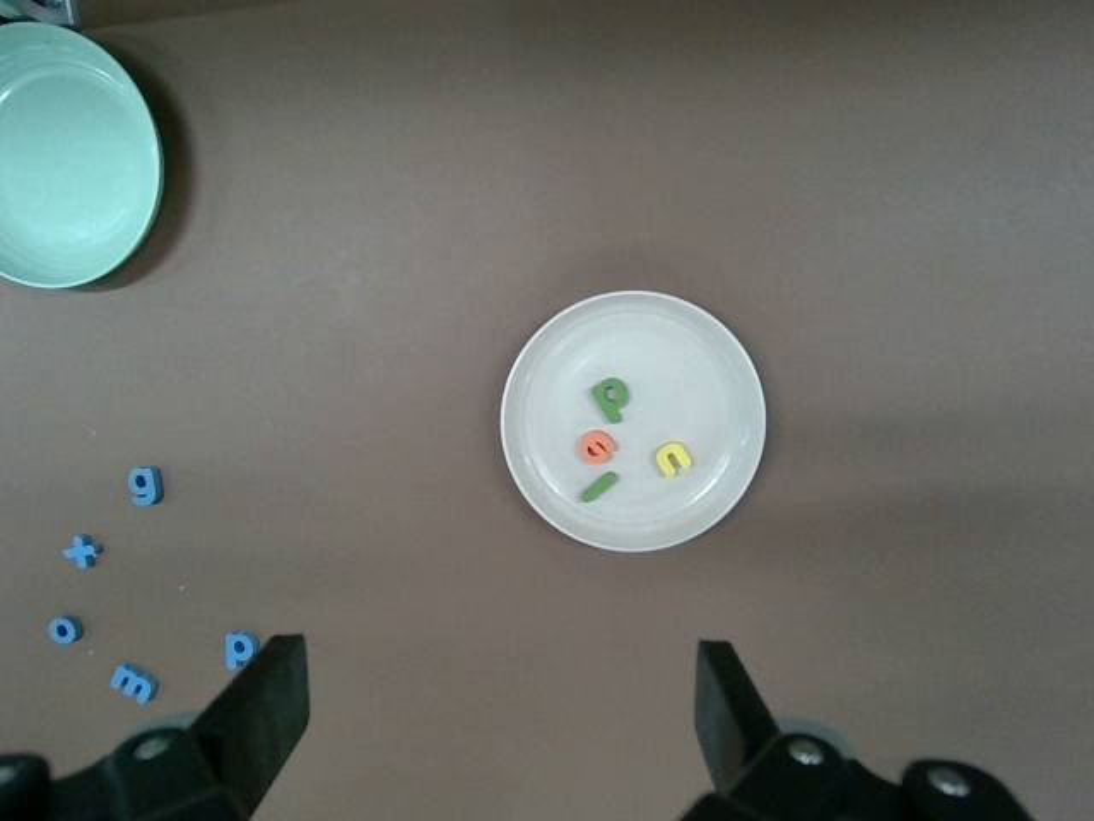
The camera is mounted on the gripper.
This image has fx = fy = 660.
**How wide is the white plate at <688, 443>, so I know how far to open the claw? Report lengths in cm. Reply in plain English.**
Roughly 19.7 centimeters.

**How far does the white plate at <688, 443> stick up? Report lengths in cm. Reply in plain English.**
Its top is 2.1 centimeters up.

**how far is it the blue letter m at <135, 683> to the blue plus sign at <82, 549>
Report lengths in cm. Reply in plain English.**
Roughly 13.0 centimeters.

